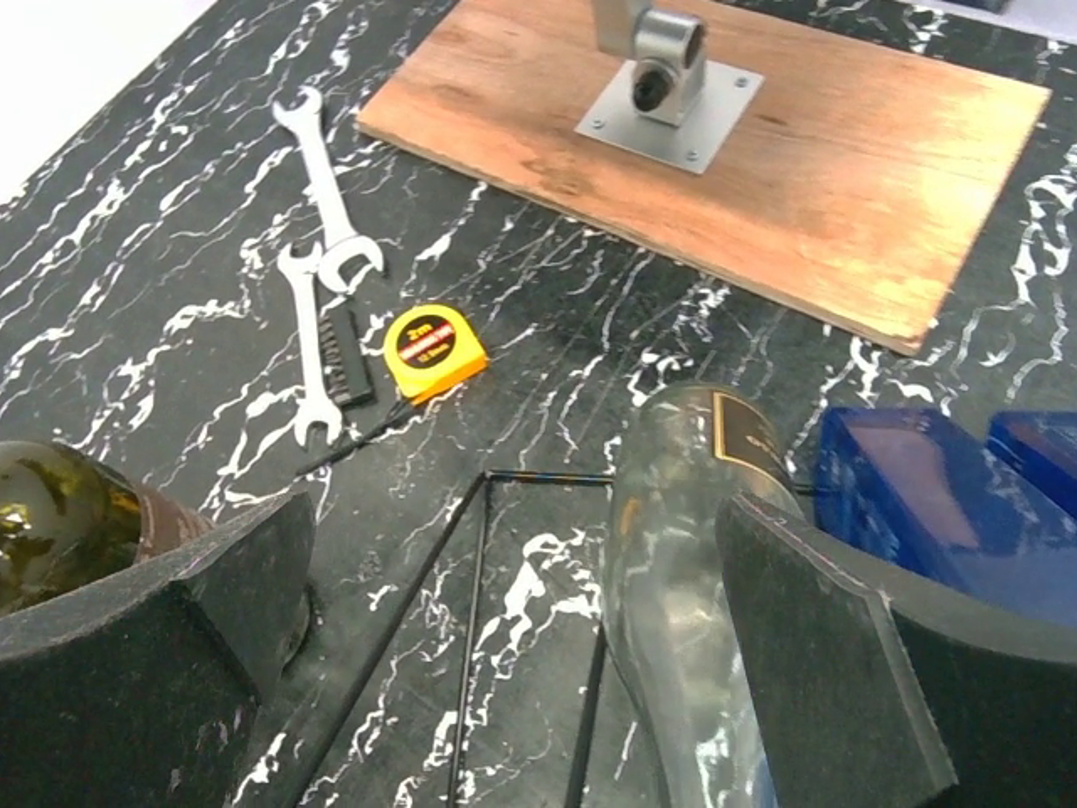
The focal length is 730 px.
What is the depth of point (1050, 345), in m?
0.413
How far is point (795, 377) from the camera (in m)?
0.432
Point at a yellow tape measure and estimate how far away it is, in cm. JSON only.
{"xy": [435, 352], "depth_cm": 45.7}
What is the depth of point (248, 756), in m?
0.114
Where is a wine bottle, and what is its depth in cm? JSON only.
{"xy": [9, 522], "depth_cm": 23.7}
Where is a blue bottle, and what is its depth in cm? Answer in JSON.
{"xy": [921, 500], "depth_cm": 26.0}
